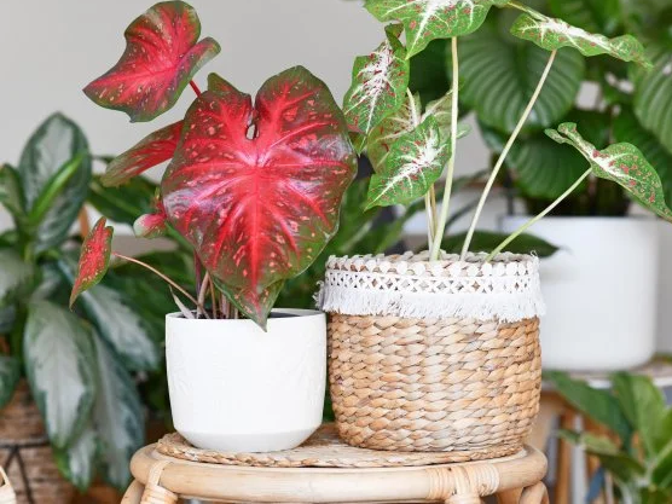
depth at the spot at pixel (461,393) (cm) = 135
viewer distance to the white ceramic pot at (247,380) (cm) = 133
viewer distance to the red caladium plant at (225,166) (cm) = 129
